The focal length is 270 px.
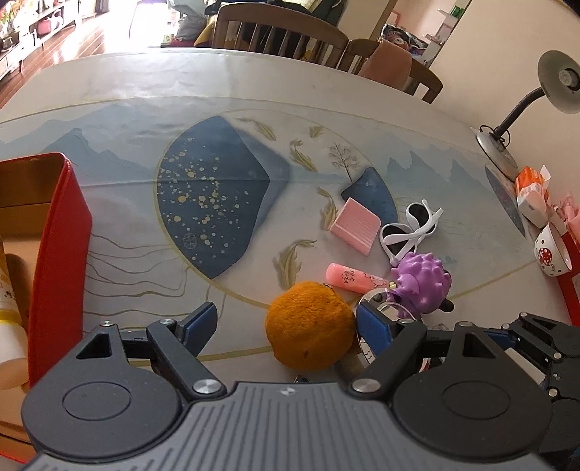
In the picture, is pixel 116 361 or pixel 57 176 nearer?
pixel 116 361

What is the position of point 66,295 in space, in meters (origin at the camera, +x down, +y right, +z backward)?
(0.031, -0.128, -0.118)

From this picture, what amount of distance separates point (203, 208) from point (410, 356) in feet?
0.605

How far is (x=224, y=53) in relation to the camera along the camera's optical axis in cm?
37.6

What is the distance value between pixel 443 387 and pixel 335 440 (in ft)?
0.104

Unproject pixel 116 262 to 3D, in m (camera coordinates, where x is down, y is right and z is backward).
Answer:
(0.015, -0.120, -0.165)

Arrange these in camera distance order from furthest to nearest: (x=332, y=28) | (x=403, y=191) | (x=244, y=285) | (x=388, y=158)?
(x=332, y=28)
(x=388, y=158)
(x=403, y=191)
(x=244, y=285)

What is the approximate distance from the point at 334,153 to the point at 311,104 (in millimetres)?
107

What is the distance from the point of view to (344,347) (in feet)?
0.467

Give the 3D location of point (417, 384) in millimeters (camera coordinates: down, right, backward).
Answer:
(36, 33, -56)

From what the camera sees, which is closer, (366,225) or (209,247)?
(209,247)

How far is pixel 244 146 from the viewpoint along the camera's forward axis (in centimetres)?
26.1

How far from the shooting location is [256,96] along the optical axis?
0.321m

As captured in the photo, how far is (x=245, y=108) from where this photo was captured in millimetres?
298

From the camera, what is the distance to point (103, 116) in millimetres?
231

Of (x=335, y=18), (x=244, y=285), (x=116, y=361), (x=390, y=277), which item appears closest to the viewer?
(x=116, y=361)

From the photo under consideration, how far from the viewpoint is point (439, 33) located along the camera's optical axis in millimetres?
1978

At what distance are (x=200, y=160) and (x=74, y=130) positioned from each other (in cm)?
16.0

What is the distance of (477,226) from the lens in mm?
333

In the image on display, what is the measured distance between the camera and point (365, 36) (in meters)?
1.584

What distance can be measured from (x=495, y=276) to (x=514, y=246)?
0.139m

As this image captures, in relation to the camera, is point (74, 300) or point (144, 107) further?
point (144, 107)

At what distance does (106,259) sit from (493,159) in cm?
79.8
